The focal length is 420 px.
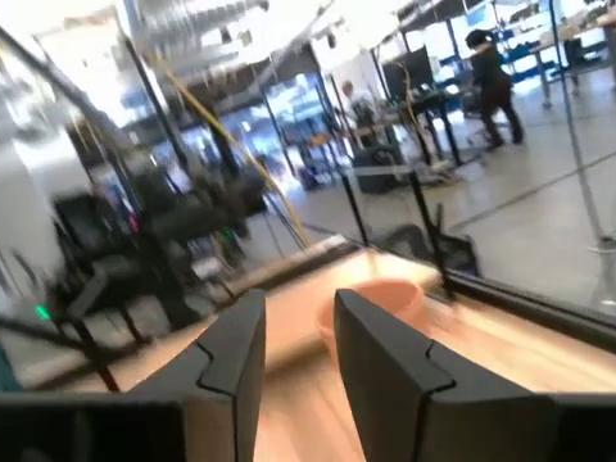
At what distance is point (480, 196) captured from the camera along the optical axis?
13.099ft

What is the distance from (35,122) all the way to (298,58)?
304.2 centimetres

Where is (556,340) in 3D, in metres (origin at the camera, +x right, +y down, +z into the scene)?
(0.234, 0.104, 0.416)

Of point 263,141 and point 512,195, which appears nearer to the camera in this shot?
point 512,195

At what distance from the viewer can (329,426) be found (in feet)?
1.31

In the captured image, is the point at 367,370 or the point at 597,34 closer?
the point at 367,370

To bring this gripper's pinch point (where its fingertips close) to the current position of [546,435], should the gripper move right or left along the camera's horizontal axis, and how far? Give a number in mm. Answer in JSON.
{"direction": "right", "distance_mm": 23}

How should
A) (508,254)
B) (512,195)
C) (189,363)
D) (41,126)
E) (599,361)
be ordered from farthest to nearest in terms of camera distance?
1. (41,126)
2. (512,195)
3. (508,254)
4. (599,361)
5. (189,363)

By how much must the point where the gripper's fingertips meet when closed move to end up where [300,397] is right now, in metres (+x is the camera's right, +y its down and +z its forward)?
(-0.008, 0.163, 0.347)

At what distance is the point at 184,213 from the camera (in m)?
0.70

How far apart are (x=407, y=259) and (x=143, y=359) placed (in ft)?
1.36

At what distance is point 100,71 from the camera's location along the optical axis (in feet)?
13.52

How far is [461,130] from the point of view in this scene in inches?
202.90

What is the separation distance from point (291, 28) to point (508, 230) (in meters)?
3.43

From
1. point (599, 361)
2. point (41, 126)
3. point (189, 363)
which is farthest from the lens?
point (41, 126)

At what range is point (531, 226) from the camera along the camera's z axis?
2997 millimetres

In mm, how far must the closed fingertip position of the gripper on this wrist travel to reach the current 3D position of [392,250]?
595

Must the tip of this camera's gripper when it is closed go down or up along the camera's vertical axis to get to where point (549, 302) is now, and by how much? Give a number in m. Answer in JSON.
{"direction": "down", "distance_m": 0.054}

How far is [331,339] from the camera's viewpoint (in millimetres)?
480

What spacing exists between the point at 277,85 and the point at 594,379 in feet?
16.87

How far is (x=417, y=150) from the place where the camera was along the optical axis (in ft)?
17.20

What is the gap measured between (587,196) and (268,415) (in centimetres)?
343.2

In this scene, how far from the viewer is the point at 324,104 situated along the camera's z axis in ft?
16.97

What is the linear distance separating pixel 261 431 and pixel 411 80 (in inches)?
204.21

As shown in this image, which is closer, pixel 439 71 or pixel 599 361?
pixel 599 361

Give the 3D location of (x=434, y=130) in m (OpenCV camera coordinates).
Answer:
(1.495, -1.206, 5.152)

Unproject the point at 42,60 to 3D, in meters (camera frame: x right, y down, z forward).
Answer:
(-2.639, -1.699, 3.896)
